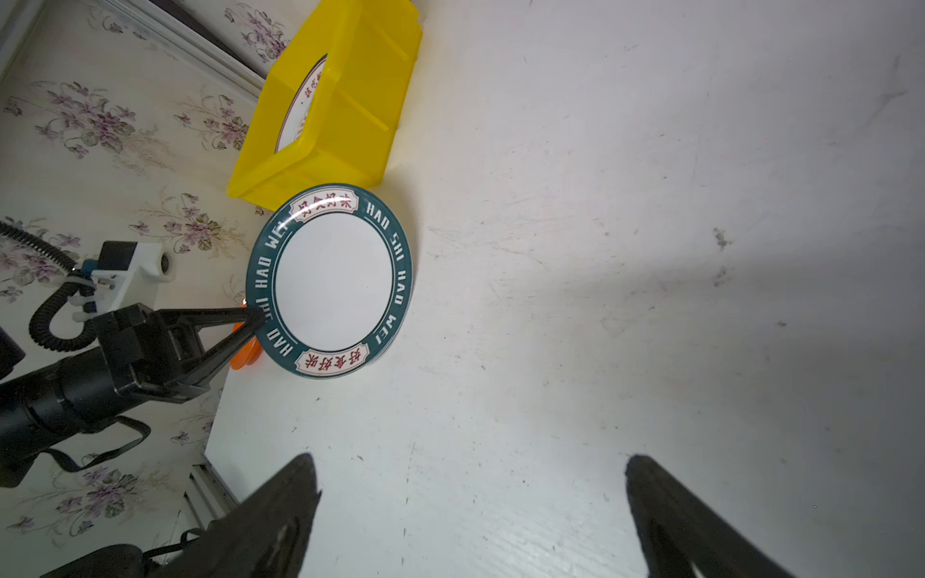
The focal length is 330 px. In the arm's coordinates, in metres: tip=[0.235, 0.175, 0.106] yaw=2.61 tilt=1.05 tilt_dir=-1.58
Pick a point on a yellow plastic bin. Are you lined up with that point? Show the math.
Yellow plastic bin: pixel (350, 125)
Spot straight below the gripper: (595, 450)
Gap right in the picture ≈ -0.201 m
Gap up in the picture ≈ 0.301 m
Picture right, in the arm's axes = (cos(yaw), sin(yaw)) = (cos(2.61), sin(2.61)) = (-0.862, 0.507)
Picture up, in the arm's axes = (-sin(yaw), cos(yaw)) = (-0.507, -0.862)
Move = gap right · picture right + gap up · picture up = -0.201 · (-0.862, 0.507) + 0.301 · (-0.507, -0.862) = (0.021, -0.361) m
Target = tip + move = (0.235, 0.175) + (0.021, -0.361) = (0.256, -0.186) m
Length of the move = √(0.021² + (-0.361)²) = 0.362 m
Lined up (within 0.02 m)? 0.362 ≥ 0.02, so no
